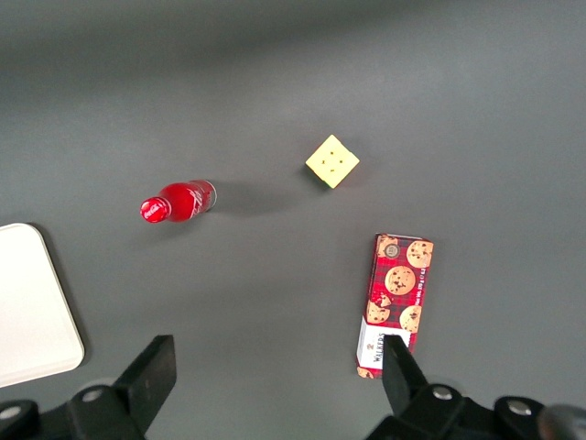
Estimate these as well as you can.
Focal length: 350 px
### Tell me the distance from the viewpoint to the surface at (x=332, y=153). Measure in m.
about 0.51 metres

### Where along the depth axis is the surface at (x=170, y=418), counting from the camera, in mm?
about 636 millimetres

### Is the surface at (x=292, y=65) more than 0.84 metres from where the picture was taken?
nope

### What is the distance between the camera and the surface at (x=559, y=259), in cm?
about 60 centimetres

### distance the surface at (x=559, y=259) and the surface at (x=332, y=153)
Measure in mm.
about 437 millimetres

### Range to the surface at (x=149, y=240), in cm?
about 59 centimetres

